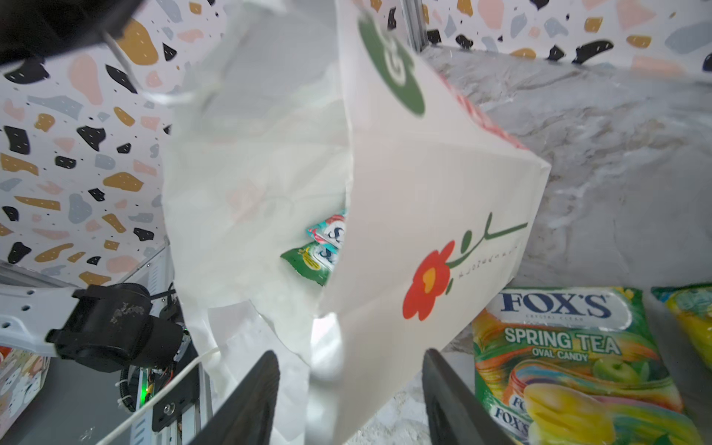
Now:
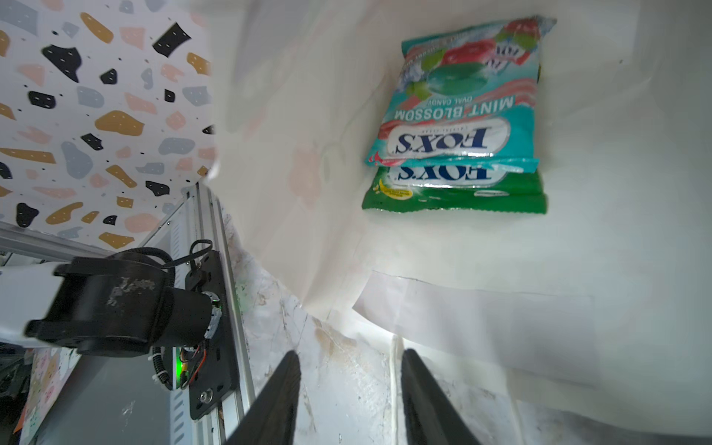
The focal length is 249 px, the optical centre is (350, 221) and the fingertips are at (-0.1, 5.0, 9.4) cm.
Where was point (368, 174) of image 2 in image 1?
[304, 239]
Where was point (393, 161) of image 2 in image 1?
[321, 239]
